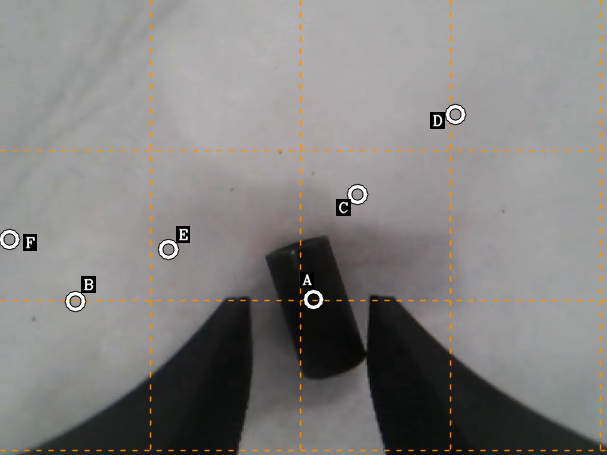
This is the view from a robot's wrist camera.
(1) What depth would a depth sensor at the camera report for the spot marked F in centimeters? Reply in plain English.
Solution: The distance from the camera to the spot marked F comes out to 11.5 cm.
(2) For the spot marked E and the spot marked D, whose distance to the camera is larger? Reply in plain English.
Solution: Comparing how far the spot marked E and the spot marked D are from the camera, the farther is the spot marked D.
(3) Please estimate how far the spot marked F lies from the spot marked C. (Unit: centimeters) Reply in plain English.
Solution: Between the spot marked F and the spot marked C, the distance is 9.1 cm.
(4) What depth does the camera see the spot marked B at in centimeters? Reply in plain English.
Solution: The distance between the lens and the spot marked B is 11.8 cm.
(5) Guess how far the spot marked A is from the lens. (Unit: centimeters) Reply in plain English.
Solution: Measured from the camera, the spot marked A is 11.7 cm away.
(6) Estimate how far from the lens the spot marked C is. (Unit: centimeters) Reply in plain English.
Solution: The distance between the lens and the spot marked C is 13.7 cm.
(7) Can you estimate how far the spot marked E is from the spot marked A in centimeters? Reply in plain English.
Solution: The distance from the spot marked A to the spot marked E is 4.0 cm.
